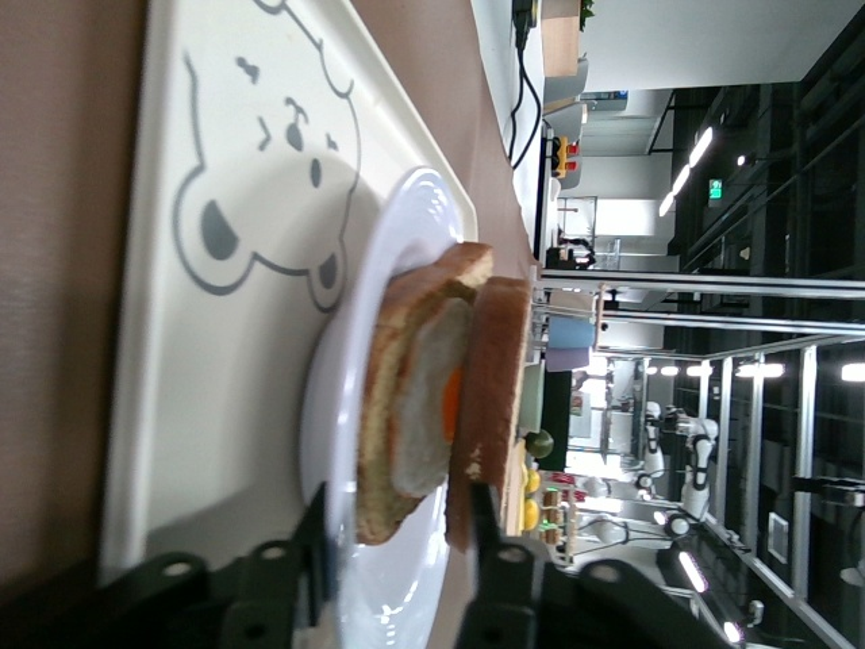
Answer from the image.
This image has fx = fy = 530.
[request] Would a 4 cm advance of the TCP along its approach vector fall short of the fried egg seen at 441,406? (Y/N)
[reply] N
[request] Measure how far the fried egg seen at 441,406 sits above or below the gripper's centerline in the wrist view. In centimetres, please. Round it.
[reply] Up by 3 cm
